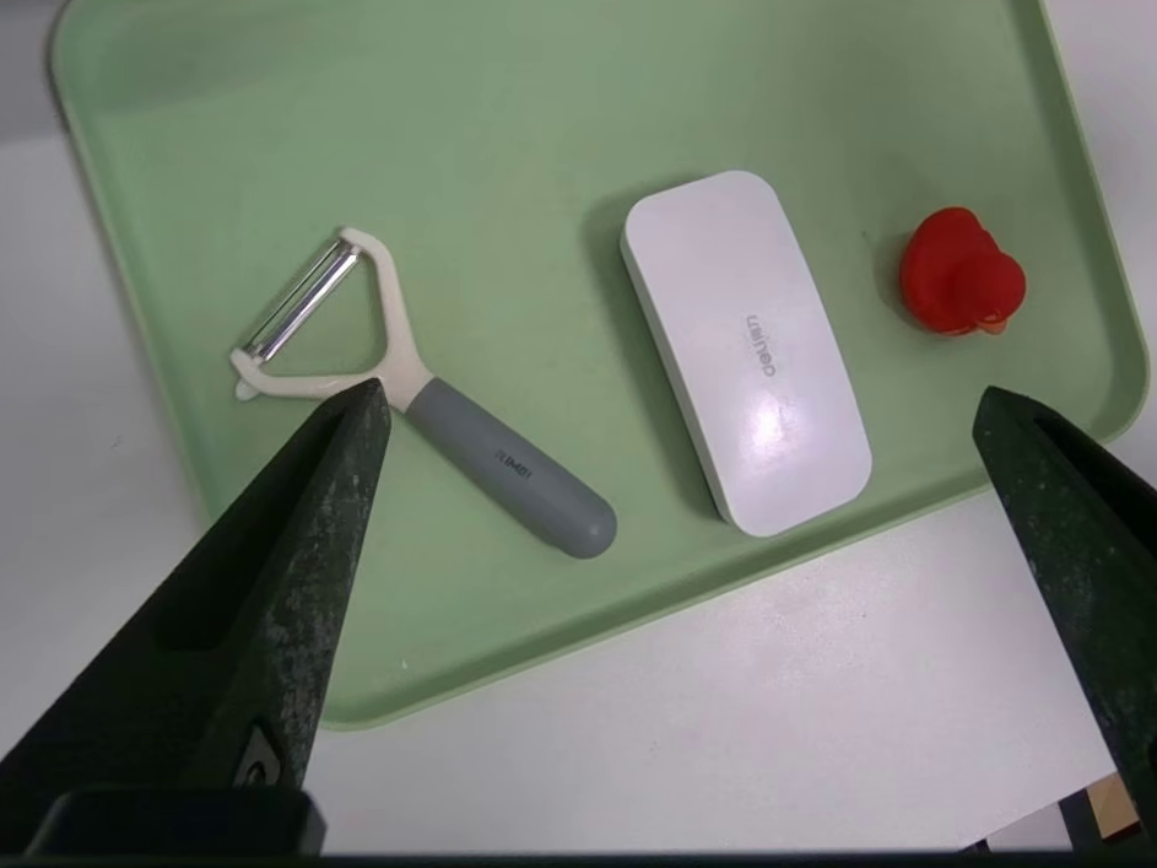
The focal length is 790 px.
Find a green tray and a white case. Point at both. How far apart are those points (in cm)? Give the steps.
Green tray: at (204, 133), depth ≈ 27.4 cm
White case: at (750, 348), depth ≈ 27.9 cm
Offset in the image plane ≈ 20.5 cm
Depth offset = 27.9 - 27.4 = 0.5 cm
Total distance = sqrt(offset in the image plane^2 + depth offset^2) = sqrt(20.5^2 + 0.5^2) = 20.5 cm
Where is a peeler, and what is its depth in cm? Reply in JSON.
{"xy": [425, 395], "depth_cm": 27.1}
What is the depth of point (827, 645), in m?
0.317
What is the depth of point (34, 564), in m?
0.258
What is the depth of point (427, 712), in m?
0.283
